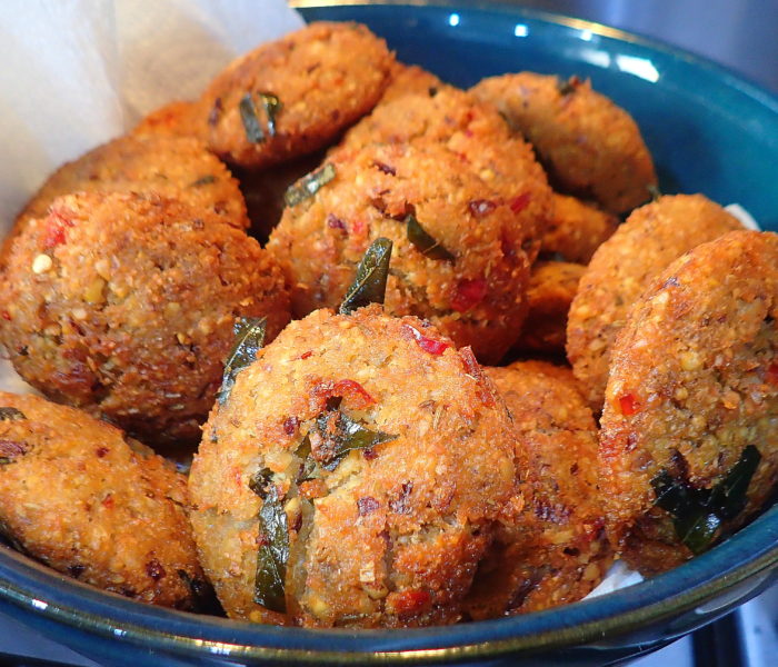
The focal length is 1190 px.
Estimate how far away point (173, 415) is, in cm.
21.0
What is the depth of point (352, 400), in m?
0.18
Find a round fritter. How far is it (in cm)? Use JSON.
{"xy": [694, 401], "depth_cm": 17.8}
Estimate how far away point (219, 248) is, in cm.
20.9
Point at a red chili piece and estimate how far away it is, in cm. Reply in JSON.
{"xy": [427, 341], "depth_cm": 18.7}
